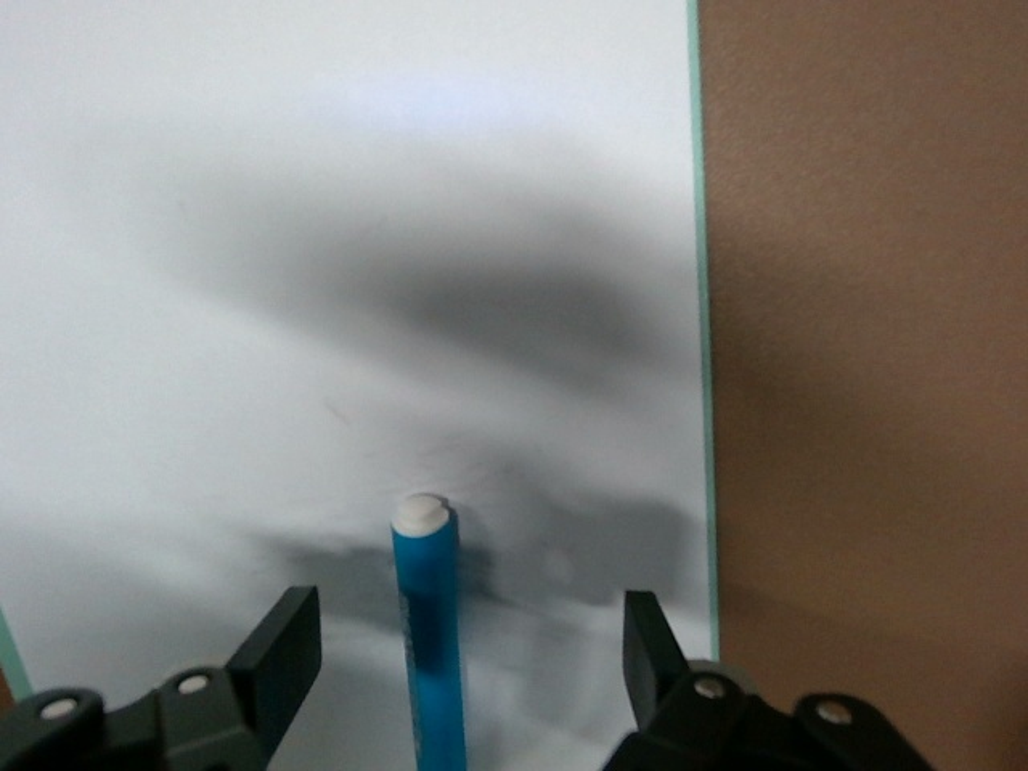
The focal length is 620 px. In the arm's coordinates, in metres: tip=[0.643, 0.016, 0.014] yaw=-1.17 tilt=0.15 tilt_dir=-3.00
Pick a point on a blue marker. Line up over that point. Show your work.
Blue marker: pixel (423, 526)
Spot straight below the gripper: (481, 584)
Gap right in the image ≈ -0.014 m
Gap up in the image ≈ 0.023 m
Image right, in the arm's axes = (cos(yaw), sin(yaw)) = (cos(-1.17), sin(-1.17)) = (0.390, -0.921)
Image up, in the arm's axes = (-sin(yaw), cos(yaw)) = (0.921, 0.390)
Move = gap right × image right + gap up × image up = -0.014 × (0.390, -0.921) + 0.023 × (0.921, 0.390) = (0.016, 0.022) m
Target = tip + move = (0.643, 0.016) + (0.016, 0.022) = (0.659, 0.038) m
Length of the move = √(0.016² + 0.022²) = 0.027 m
Lined up before moving (within 0.02 m)? 0.027 ≥ 0.02, so no
